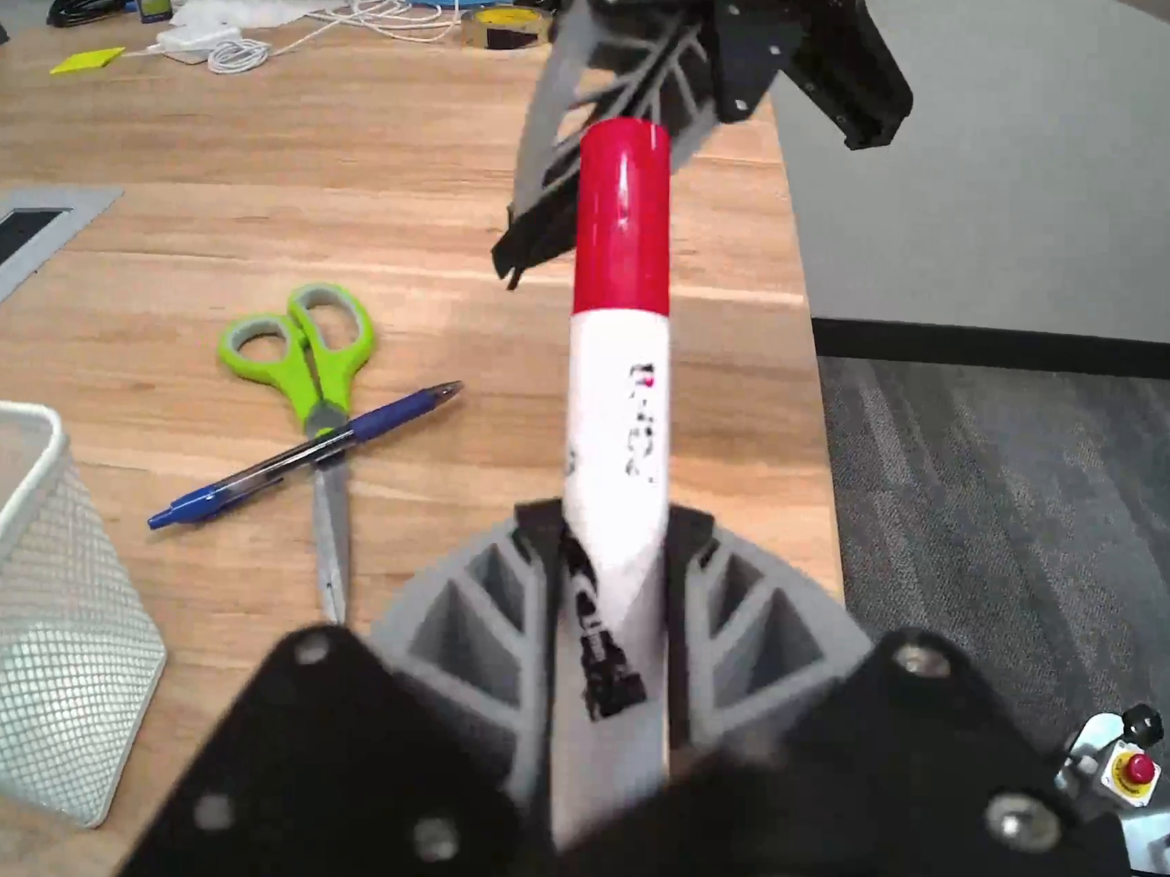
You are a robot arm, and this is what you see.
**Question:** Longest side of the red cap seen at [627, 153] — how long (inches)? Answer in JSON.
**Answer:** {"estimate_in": 1.4}

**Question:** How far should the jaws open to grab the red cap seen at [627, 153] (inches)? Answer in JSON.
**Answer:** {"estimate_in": 0.6}

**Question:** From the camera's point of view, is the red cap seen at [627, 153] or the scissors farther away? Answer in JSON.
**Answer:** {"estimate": "scissors"}

